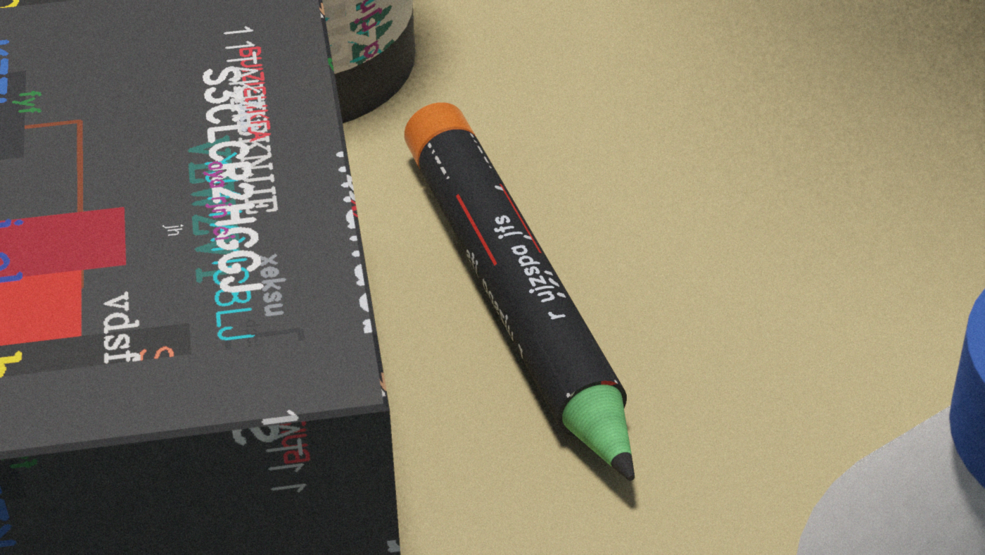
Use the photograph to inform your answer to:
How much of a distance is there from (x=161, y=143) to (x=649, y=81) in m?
0.170

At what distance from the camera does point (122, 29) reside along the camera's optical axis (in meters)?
0.354

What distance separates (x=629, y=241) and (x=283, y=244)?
0.133 meters

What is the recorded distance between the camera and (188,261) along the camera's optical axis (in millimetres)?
307

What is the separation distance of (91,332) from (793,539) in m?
0.142

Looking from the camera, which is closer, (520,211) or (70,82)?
(70,82)

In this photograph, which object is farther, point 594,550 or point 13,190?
point 594,550

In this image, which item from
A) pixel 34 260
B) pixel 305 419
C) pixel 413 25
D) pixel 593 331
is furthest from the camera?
pixel 413 25

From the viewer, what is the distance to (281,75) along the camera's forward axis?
343mm

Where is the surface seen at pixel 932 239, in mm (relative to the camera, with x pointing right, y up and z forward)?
(96, 8, 426)

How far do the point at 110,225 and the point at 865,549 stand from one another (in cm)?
14.3

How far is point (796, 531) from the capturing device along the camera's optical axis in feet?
1.201

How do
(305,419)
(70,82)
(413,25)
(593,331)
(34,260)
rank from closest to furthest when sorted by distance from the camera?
(305,419) → (34,260) → (70,82) → (593,331) → (413,25)

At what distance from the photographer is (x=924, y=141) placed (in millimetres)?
451

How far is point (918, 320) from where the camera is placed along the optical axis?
0.407 meters

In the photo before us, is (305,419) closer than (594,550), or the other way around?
(305,419)

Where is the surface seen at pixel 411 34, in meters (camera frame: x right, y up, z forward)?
(-0.019, 0.059, 0.469)

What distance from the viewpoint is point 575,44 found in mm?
481

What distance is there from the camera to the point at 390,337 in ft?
1.332

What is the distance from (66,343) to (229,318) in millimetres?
25

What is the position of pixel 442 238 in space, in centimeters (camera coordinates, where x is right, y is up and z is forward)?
(-1.1, 0.9, 42.9)

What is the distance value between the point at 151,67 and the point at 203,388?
8.1cm

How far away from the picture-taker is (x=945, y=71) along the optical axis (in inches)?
18.52
